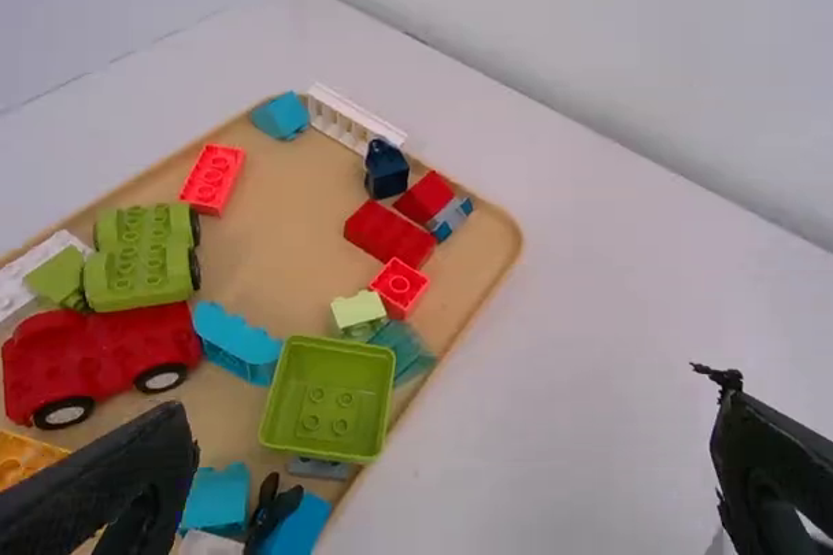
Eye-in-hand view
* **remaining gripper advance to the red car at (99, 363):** 6.3 in.
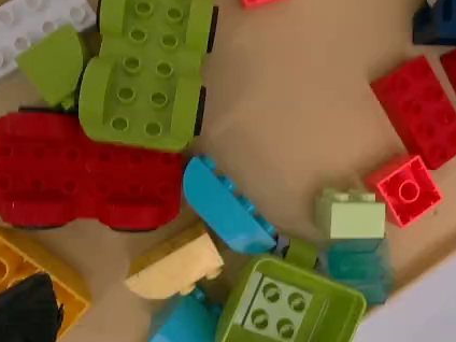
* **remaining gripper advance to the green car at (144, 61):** 5.5 in.
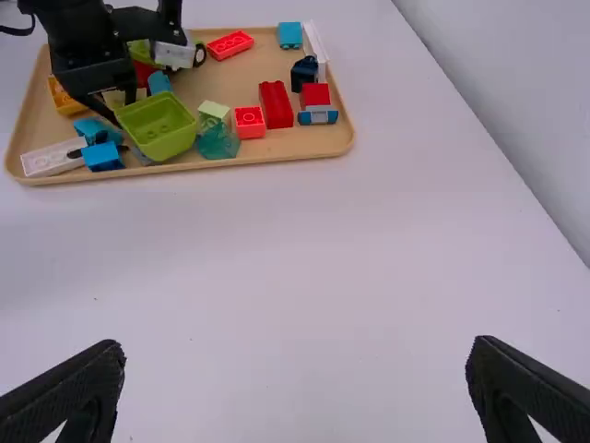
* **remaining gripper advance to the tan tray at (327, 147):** 14.0 in.
